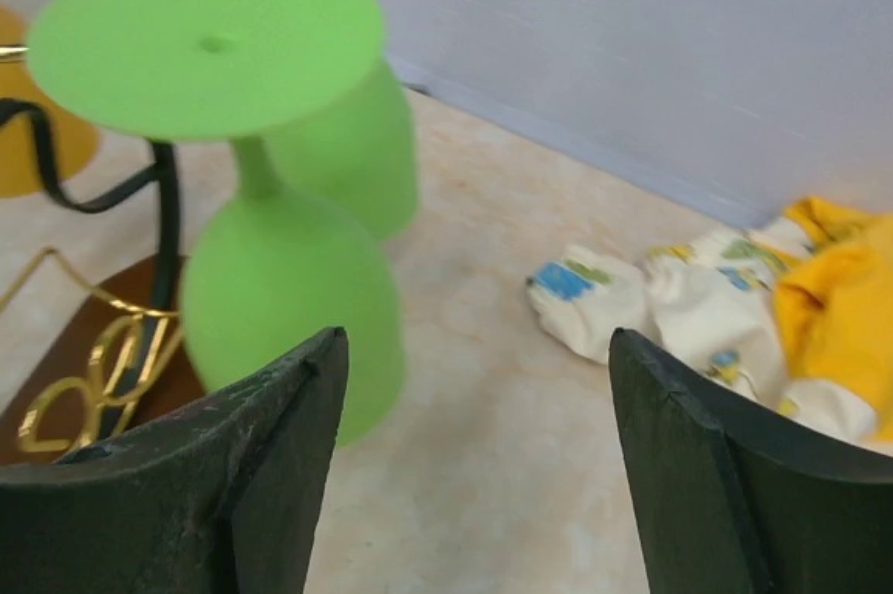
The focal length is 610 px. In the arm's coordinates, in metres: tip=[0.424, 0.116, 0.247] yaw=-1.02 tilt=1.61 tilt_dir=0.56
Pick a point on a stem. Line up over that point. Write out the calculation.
Stem: pixel (259, 180)
Going straight down, the gripper lands at: (435, 586)
Gap right in the picture ≈ -0.068 m
Gap up in the picture ≈ 0.056 m
Picture right, in the arm's axes = (cos(yaw), sin(yaw)) = (cos(-1.02), sin(-1.02)) = (0.523, -0.852)
Picture up, in the arm's axes = (-sin(yaw), cos(yaw)) = (0.852, 0.523)
Move = gap right × picture right + gap up × picture up = -0.068 × (0.523, -0.852) + 0.056 × (0.852, 0.523) = (0.012, 0.087) m
Target = tip + move = (0.424, 0.116) + (0.012, 0.087) = (0.436, 0.203) m
Length of the move = √(0.012² + 0.087²) = 0.088 m
Lined up before moving (within 0.02 m)? 0.088 ≥ 0.02, so no
